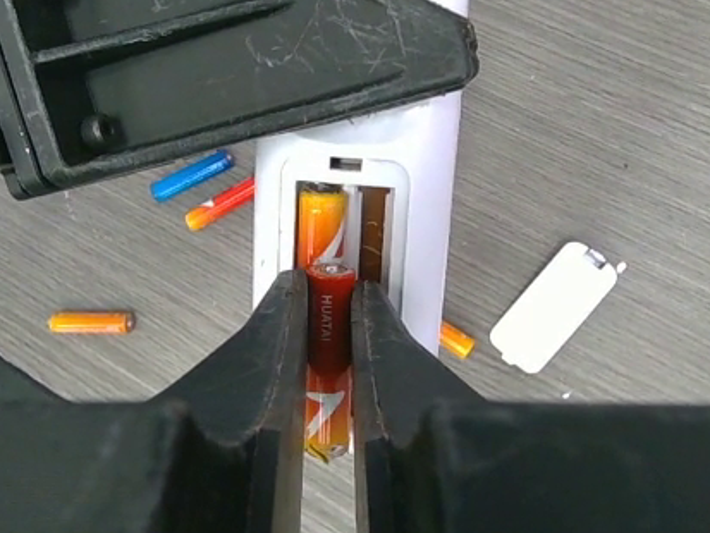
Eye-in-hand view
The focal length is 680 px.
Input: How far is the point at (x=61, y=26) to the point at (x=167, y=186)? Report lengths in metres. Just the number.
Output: 0.205
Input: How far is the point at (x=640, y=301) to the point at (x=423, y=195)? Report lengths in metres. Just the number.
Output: 0.196
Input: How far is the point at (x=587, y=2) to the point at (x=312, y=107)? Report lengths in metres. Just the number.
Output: 0.233
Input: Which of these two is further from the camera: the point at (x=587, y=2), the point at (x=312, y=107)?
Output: point at (x=587, y=2)
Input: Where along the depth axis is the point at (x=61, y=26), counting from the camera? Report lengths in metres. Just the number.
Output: 0.125
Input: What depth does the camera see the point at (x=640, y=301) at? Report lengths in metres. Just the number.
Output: 0.300
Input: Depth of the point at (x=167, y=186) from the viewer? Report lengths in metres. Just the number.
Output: 0.327
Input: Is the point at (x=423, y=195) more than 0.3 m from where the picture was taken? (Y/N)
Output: N.
